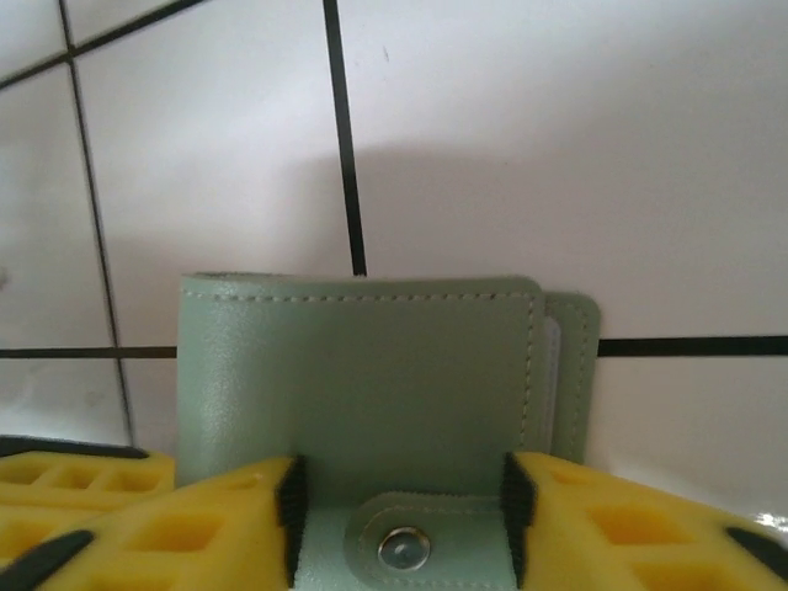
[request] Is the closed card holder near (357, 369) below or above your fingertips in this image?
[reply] Above
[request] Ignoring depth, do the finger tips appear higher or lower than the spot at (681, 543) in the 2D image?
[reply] Higher
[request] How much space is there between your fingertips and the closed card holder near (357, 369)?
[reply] About 2.4 cm
